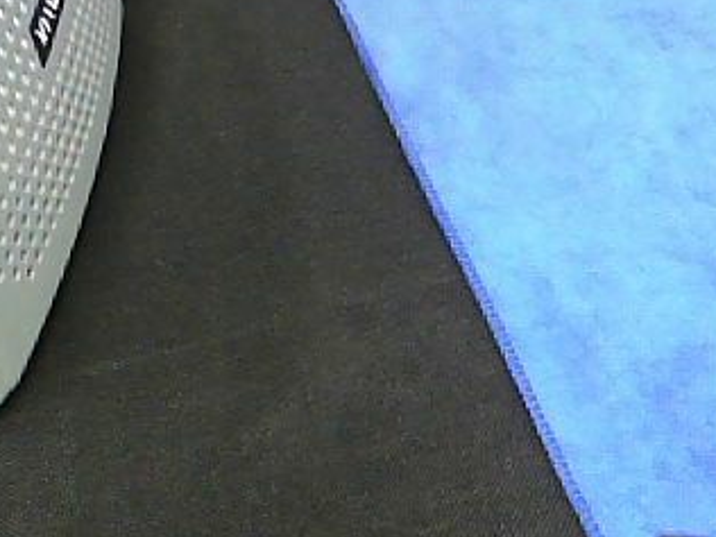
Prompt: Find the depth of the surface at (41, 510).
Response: approximately 41.6 centimeters

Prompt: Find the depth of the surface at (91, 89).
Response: approximately 53.2 centimeters

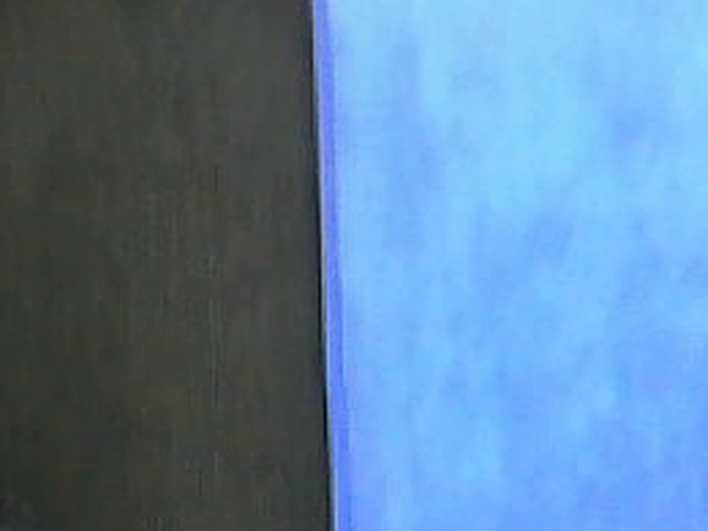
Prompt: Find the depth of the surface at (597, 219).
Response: approximately 38.9 centimeters

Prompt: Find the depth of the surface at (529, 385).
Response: approximately 36.4 centimeters

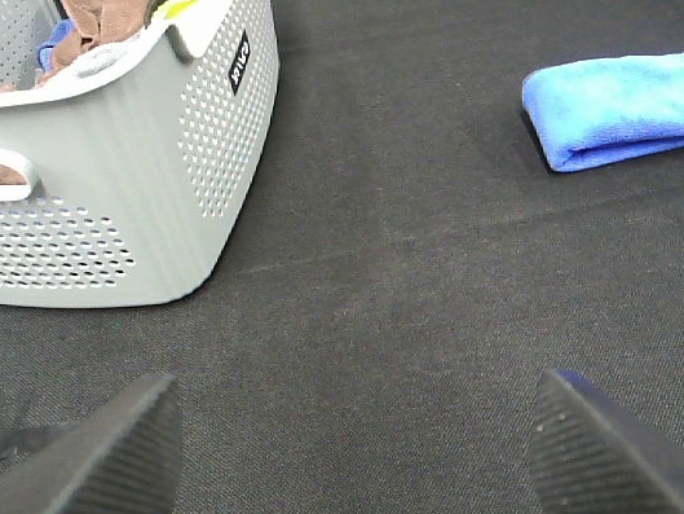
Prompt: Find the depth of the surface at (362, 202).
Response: approximately 50.7 centimeters

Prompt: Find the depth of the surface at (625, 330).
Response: approximately 41.3 centimeters

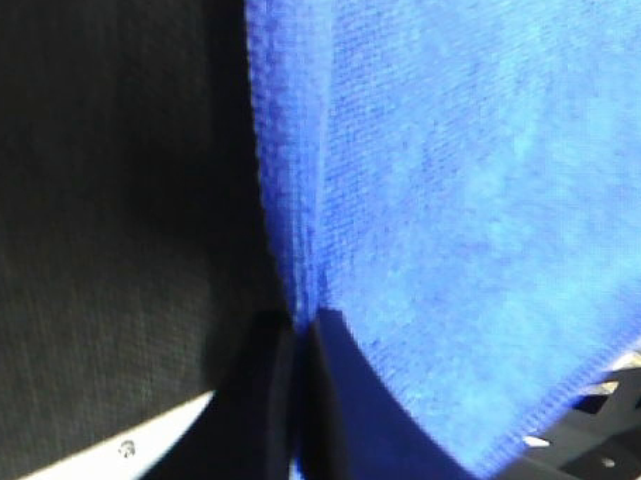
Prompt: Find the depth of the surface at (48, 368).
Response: approximately 12.5 centimeters

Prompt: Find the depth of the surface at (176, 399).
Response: approximately 14.6 centimeters

